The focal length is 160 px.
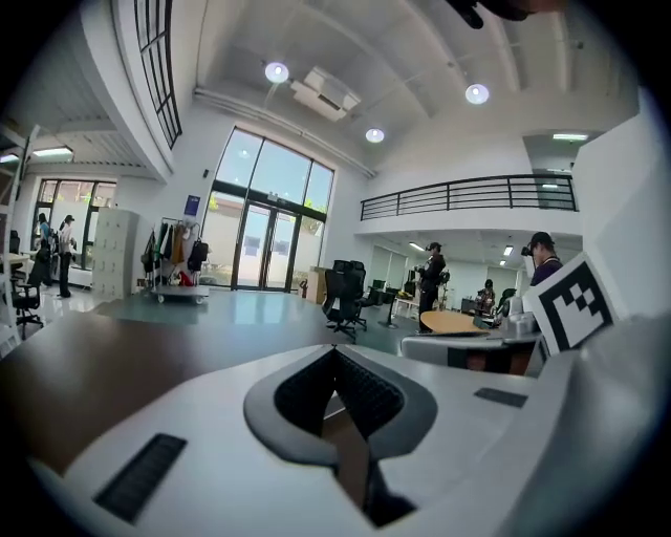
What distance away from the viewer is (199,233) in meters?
2.999

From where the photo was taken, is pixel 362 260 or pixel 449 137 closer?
pixel 449 137

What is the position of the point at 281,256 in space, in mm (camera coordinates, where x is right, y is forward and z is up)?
(-1631, 4733, 327)

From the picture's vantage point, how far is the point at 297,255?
16.432 ft

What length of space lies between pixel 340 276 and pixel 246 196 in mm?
3591

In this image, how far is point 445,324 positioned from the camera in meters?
1.144

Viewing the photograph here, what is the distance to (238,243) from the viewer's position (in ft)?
12.669

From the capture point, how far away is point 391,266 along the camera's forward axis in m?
7.685

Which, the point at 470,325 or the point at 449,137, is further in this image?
the point at 449,137

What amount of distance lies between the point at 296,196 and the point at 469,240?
541.7 centimetres

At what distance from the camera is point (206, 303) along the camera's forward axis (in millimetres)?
2594

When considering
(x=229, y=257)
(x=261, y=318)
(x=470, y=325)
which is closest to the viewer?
(x=470, y=325)

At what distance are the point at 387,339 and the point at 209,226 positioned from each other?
4783mm

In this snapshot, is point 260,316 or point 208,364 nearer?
point 208,364

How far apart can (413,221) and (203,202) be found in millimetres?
5558

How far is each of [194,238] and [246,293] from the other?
1925 millimetres

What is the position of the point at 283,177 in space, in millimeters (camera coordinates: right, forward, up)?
(-1552, 4343, 2741)

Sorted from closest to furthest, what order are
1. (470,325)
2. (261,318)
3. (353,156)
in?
(470,325) → (261,318) → (353,156)

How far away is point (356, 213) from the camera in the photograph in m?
5.897

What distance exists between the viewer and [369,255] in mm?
6589

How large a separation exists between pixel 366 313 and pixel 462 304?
5.552 m

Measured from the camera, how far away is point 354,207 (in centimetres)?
579.9

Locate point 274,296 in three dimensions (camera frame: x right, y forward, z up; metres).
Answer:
(-1.693, 4.248, -0.829)
